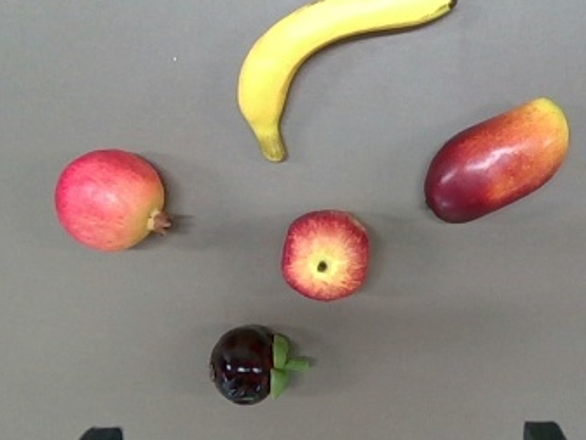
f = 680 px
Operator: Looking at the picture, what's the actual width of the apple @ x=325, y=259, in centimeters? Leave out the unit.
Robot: 6
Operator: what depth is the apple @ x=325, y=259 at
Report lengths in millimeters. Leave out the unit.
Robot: 497
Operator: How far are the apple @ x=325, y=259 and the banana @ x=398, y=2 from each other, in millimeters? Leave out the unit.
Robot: 196
